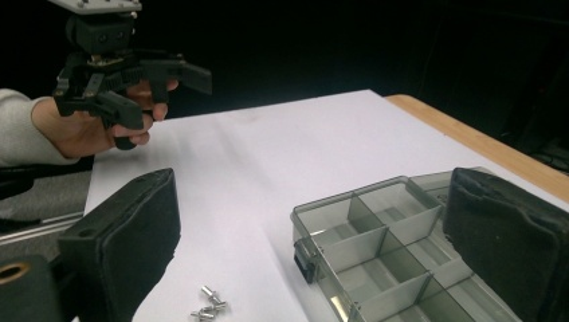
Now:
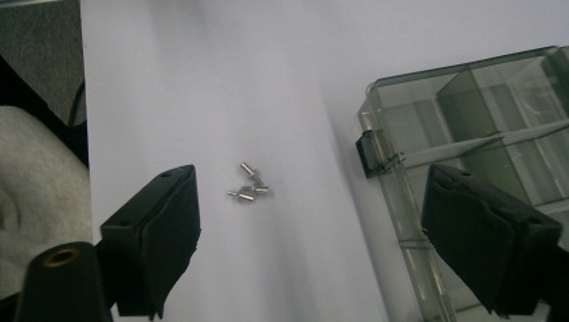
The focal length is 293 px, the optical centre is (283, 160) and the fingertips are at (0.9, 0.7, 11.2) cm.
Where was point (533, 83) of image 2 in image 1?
[408, 202]
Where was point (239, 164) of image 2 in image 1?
[200, 288]
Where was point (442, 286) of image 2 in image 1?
out of view
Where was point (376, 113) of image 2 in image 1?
[297, 227]
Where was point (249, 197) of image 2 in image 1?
[209, 315]
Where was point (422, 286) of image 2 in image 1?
out of view
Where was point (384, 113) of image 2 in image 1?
[304, 227]
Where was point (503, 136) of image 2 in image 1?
[389, 226]
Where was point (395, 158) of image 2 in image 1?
[317, 253]
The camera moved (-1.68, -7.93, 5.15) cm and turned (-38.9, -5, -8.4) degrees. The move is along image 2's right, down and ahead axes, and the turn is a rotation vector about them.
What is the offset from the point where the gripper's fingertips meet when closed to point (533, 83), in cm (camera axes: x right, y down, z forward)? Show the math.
Same point in image 1: (408, 202)
Lens distortion: small
Without the rotation = (408, 202) rotated by (38.9, 5, 8.4) degrees = (467, 9)
Shift in y = 9 - 83 = -74 px
Pixels from centre = 9 - 160 = -151 px
Depth = (focal length * move down - pixels from centre * move ahead) / shift = (293 * (-7.93) - (-151) * 5.15) / (-74) = (-2323.49 - (-777.65)) / (-74) = -1545.84 / (-74) = 20.9 cm
Right of the camera ~ 18.0 cm
Down from the camera ~ -5.5 cm
Offset = (right, down, depth) - fingertips = (18.0, -5.5, 20.9) - (0.9, 0.7, 11.2) = (17.1, -6.2, 9.7) cm
Between the fingers? no
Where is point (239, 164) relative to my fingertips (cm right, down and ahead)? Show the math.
Same point in image 1: (200, 288)
Lens distortion: small
Without the rotation = (200, 288) rotated by (38.9, 5, 8.4) degrees = (228, 69)
Shift in y = 69 - 164 = -95 px
Pixels from centre = 69 - 160 = -91 px
Depth = (focal length * move down - pixels from centre * move ahead) / shift = (293 * (-7.93) - (-91) * 5.15) / (-95) = (-2323.49 - (-468.65)) / (-95) = -1854.84 / (-95) = 19.5 cm
Right of the camera = (x - centre x) * depth / focal length = (239 - 283) * 19.5 / 293 = -2.9 cm
Down from the camera = (y - centre y) * depth / focal length = (164 - 160) * 19.5 / 293 = 0.3 cm
Offset = (right, down, depth) - fingertips = (-2.9, 0.3, 19.5) - (0.9, 0.7, 11.2) = (-3.8, -0.4, 8.3) cm
Between the fingers? no
